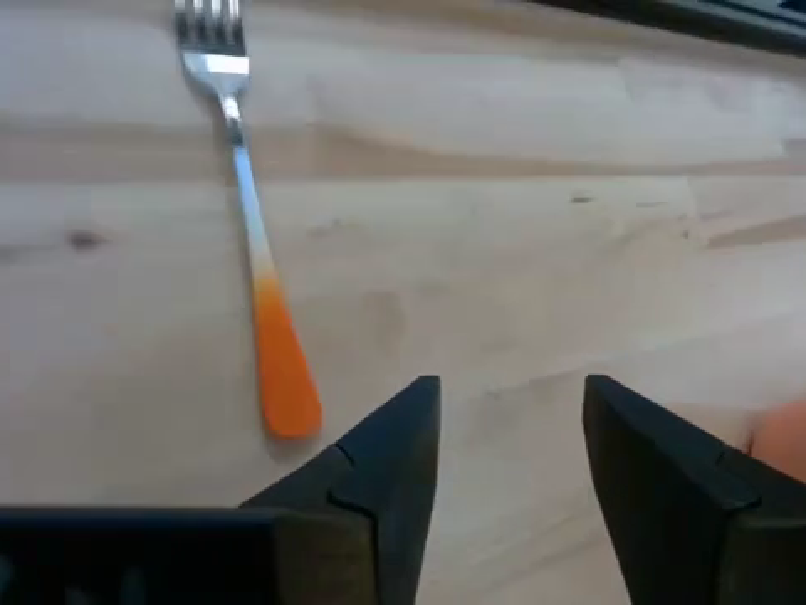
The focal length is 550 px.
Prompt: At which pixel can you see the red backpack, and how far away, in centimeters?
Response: I can't find the red backpack in this picture.

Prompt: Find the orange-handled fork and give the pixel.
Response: [252, 252]

